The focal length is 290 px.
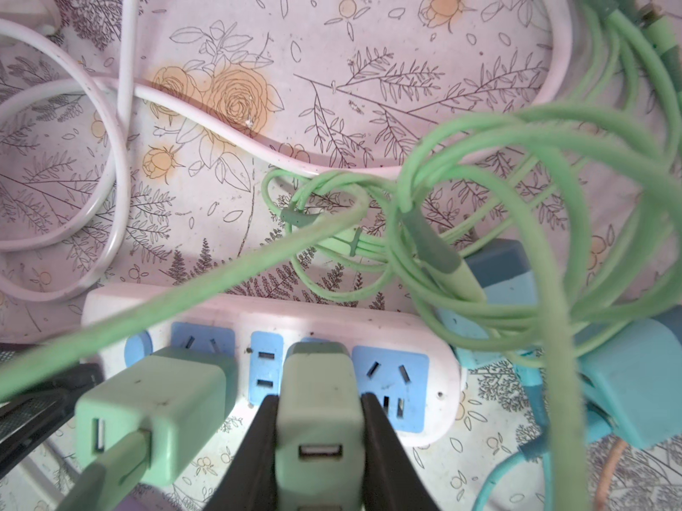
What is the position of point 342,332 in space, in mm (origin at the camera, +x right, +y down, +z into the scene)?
(0, 32, 130)

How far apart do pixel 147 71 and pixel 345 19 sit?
0.119 m

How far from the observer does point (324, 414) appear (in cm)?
7.7

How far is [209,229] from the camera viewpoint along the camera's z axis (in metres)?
0.164

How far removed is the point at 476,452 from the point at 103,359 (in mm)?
197

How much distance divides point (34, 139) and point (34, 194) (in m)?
0.033

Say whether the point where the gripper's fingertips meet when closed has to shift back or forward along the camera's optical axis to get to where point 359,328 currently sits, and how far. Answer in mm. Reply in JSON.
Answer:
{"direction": "forward", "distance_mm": 35}

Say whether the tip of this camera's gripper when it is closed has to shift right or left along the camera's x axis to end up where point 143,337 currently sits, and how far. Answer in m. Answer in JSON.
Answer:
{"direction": "left", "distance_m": 0.087}

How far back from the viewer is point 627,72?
143 mm

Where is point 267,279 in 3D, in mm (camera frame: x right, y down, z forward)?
(-43, 13, 163)

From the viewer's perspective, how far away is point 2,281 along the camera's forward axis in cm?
16.7

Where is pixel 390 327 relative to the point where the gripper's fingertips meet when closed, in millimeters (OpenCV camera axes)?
(28, -19, 36)

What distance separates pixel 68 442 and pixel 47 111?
7.96 inches

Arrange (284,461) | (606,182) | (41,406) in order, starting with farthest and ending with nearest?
(606,182)
(41,406)
(284,461)

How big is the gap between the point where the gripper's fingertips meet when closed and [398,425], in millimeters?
53

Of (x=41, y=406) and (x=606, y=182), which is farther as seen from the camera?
(x=606, y=182)

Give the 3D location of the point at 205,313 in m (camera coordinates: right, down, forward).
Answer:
(-0.064, 0.025, 0.131)

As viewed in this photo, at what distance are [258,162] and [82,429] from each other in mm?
130

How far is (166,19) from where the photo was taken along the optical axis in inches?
6.22

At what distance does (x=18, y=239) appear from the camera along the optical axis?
0.556 feet

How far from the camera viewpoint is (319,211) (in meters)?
0.158

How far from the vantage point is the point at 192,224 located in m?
0.164

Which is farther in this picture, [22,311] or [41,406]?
[22,311]

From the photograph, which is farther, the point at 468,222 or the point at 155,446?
the point at 468,222

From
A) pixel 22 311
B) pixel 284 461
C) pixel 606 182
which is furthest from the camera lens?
pixel 22 311

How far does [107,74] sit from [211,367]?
17.7cm

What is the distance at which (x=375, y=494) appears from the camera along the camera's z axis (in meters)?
0.074
